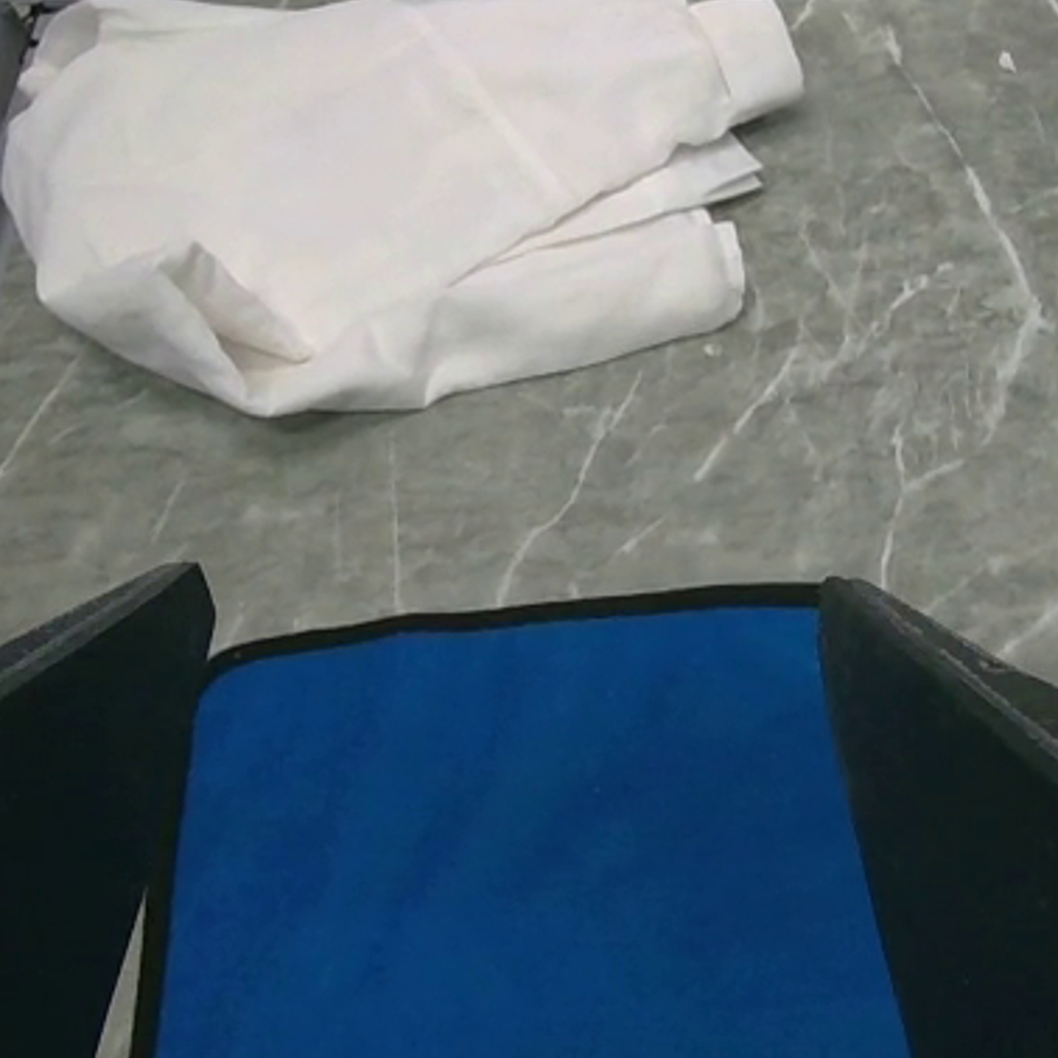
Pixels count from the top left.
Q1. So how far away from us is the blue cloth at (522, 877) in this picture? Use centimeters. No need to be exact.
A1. 36 centimeters from the camera.

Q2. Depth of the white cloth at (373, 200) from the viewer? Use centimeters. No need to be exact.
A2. Depth: 50 centimeters.

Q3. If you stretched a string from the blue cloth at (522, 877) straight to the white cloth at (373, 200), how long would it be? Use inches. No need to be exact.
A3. roughly 12 inches

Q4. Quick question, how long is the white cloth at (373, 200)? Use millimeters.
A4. About 322 millimeters.

